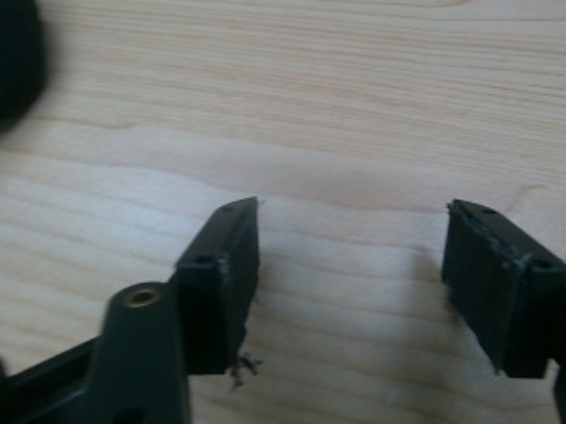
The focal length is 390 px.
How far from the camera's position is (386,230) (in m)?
0.11

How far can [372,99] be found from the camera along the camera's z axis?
13.6 cm

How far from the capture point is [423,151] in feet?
0.41

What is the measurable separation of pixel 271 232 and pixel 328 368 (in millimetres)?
41

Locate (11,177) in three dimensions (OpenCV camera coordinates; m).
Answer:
(-0.087, -0.011, 0.130)

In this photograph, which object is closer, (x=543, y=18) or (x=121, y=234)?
(x=121, y=234)

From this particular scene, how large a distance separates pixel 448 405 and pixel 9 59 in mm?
170

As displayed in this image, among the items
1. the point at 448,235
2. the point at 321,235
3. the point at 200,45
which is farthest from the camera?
the point at 200,45

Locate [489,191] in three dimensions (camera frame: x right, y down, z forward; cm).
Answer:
(6.5, -0.6, 11.6)

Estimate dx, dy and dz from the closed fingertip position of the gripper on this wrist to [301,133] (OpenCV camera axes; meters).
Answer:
(-0.012, -0.033, 0.020)

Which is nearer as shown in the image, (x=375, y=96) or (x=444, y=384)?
(x=444, y=384)

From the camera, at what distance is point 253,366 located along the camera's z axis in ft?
0.32

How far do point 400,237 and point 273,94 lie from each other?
0.07 metres

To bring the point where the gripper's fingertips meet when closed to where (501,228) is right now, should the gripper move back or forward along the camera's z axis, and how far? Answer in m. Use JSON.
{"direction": "back", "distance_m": 0.037}

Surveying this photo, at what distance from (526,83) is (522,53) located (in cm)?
1.6

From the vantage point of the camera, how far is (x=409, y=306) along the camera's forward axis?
0.10 m

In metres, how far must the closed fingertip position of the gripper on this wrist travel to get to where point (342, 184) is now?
0.02

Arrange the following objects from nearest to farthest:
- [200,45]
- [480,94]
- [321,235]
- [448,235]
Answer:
[448,235]
[321,235]
[480,94]
[200,45]

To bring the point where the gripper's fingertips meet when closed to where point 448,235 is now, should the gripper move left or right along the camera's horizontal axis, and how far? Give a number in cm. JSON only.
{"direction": "right", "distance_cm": 2.2}

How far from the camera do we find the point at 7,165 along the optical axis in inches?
5.23

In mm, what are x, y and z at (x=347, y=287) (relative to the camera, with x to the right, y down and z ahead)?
(18, 21, 105)

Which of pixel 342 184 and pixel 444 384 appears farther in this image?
pixel 342 184

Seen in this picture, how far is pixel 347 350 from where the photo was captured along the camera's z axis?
9.8 centimetres

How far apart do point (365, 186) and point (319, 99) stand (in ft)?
0.13

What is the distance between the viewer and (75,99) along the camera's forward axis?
0.474ft

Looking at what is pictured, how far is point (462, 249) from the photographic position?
81mm

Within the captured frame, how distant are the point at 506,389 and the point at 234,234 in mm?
77
